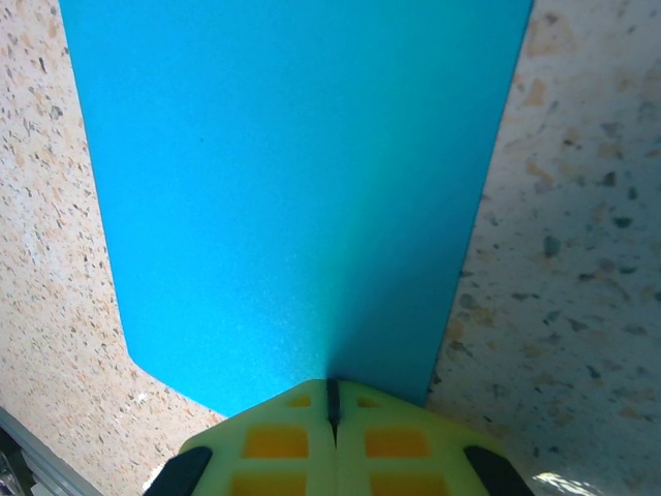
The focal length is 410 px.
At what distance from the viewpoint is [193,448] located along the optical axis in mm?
64

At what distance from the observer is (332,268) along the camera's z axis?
0.079 meters

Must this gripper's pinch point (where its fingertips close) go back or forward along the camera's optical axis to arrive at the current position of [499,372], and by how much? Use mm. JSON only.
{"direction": "back", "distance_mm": 24}

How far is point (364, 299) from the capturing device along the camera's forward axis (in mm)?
78

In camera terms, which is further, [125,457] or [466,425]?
[125,457]

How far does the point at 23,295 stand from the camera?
184 mm

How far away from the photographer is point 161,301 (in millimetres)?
118

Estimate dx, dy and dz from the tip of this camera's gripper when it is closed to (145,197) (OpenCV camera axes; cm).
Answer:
(-4.9, -4.9, 1.0)

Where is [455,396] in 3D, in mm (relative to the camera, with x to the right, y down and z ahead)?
(23, 27, 76)

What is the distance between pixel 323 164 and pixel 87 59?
69mm

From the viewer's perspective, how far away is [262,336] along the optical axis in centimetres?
9.8

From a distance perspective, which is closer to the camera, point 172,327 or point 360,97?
point 360,97

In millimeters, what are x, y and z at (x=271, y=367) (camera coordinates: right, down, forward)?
(-15, 29, 101)

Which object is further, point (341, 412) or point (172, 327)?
point (172, 327)

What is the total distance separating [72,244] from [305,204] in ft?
0.339

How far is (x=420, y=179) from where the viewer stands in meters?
0.063

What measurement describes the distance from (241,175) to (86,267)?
88 millimetres

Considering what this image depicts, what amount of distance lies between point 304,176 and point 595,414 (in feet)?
0.204

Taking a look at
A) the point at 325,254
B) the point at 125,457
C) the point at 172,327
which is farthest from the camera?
the point at 125,457

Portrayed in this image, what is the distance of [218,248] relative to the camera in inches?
3.74

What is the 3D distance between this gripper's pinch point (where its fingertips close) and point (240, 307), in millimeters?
32

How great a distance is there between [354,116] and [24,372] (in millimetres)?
264

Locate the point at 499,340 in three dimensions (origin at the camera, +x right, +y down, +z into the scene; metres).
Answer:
(0.028, 0.015, 0.067)

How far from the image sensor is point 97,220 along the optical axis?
0.400 ft

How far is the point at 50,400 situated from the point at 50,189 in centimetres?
15.7

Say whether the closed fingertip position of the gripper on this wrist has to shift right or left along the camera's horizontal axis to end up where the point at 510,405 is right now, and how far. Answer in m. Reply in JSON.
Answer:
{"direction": "right", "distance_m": 0.030}

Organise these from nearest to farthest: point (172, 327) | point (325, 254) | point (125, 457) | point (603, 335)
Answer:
point (603, 335) → point (325, 254) → point (172, 327) → point (125, 457)
